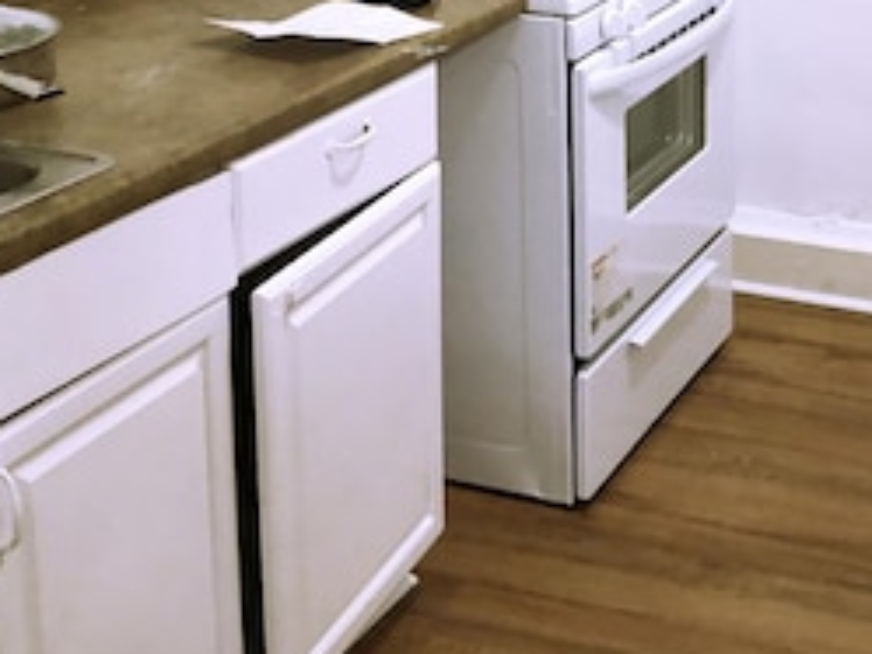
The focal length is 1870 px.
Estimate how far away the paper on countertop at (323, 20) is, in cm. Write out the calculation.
Endpoints: (211, 19), (439, 27)
Real span ≈ 32.2 cm
Apparent span = sqrt((439 - 211)^2 + (27 - 19)^2) = 228 px
Depth = focal length * real span / apparent span = 1870 * 32.2 / 228 = 264.1 cm
